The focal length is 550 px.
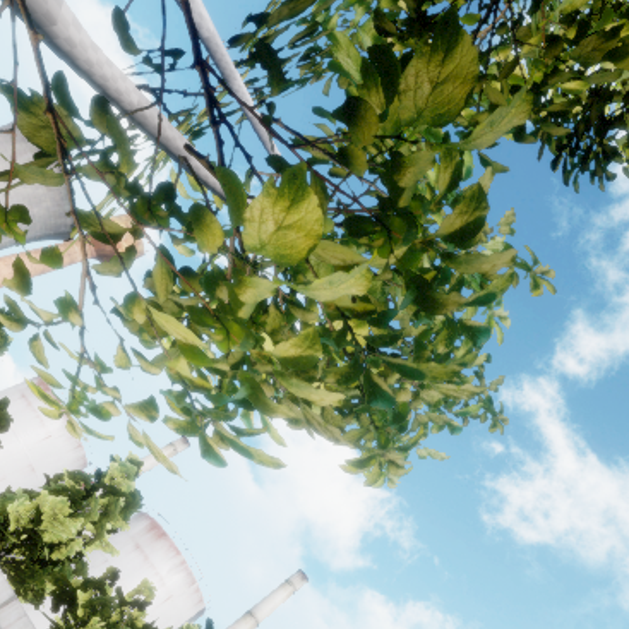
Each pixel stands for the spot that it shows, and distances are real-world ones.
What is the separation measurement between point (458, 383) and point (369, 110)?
219cm

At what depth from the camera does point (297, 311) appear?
81.8 inches

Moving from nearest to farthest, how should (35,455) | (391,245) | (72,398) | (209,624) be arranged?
(391,245) < (72,398) < (209,624) < (35,455)

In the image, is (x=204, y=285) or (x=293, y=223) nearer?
(x=293, y=223)

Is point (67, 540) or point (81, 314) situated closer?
point (81, 314)

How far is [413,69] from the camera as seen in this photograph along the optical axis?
162cm

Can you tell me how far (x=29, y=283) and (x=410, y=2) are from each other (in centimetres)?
256

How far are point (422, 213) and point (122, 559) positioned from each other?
58979 mm

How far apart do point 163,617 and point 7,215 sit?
59.7m

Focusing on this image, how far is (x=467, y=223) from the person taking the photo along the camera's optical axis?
1.78 metres

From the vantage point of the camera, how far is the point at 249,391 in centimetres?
200

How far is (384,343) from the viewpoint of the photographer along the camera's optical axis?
6.72 ft

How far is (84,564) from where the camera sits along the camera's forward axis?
1116 inches

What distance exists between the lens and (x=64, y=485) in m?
26.6

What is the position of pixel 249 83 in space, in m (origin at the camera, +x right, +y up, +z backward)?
(-0.30, 1.10, -2.82)

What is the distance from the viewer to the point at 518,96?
1583 mm

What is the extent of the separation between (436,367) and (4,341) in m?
41.4

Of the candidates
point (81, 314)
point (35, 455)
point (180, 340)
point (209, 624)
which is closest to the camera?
point (180, 340)

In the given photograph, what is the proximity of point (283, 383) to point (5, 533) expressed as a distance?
27.6 meters

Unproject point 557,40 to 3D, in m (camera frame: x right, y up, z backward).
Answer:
(1.46, 1.61, -3.33)

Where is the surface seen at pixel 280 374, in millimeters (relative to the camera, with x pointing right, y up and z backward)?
(-111, -214, -1883)

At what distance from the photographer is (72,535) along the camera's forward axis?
2525 cm

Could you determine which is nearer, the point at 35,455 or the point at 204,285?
the point at 204,285
